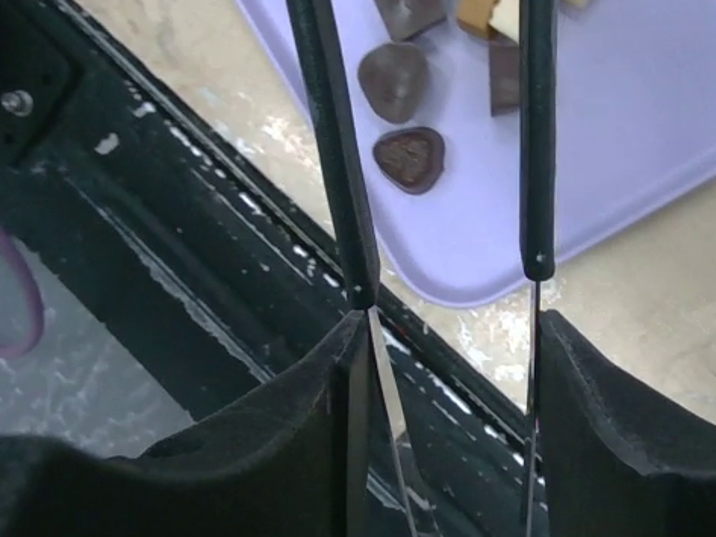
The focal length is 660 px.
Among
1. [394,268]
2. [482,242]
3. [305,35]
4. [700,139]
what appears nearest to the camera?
[305,35]

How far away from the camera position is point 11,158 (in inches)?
14.92

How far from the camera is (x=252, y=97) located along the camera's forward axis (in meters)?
0.332

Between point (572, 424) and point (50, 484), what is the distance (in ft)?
0.224

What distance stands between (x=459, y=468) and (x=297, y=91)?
194 mm

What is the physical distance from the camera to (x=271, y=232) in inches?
13.24

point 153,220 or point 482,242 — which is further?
point 153,220

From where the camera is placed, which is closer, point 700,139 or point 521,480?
point 700,139

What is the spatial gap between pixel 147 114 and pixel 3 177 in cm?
9.4

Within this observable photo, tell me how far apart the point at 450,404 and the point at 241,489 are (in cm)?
26.6

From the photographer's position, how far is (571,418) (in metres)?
0.090

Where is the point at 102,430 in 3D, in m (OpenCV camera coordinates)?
(-0.137, 0.088, 0.386)

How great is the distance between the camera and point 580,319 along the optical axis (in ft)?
0.941

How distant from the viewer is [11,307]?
40.0cm

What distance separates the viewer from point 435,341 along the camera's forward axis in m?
0.315

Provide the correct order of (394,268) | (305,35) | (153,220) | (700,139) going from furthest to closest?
(153,220)
(394,268)
(700,139)
(305,35)

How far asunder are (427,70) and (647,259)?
125mm

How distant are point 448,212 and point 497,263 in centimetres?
3.2

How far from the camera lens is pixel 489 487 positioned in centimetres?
31.1

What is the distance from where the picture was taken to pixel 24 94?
14.50 inches

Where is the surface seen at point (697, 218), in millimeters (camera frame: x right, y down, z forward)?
(144, -21, 261)

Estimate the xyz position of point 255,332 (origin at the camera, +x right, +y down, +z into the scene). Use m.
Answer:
(-0.050, 0.032, 0.345)

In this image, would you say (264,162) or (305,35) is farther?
(264,162)
